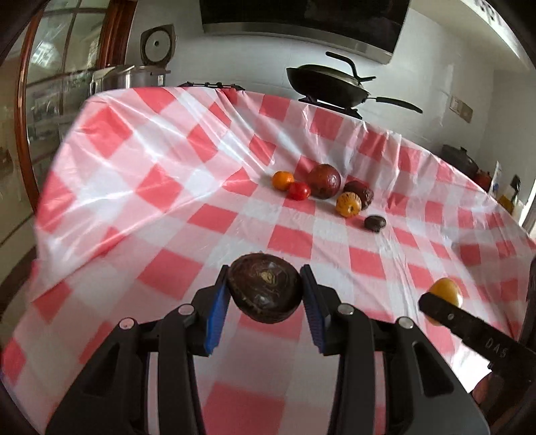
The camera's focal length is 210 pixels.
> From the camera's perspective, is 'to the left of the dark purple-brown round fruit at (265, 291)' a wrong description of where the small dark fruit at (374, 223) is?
yes
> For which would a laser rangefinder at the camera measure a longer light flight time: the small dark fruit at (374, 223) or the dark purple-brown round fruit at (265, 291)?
the small dark fruit
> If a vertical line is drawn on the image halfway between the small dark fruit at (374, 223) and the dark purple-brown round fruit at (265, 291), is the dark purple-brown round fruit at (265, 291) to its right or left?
left
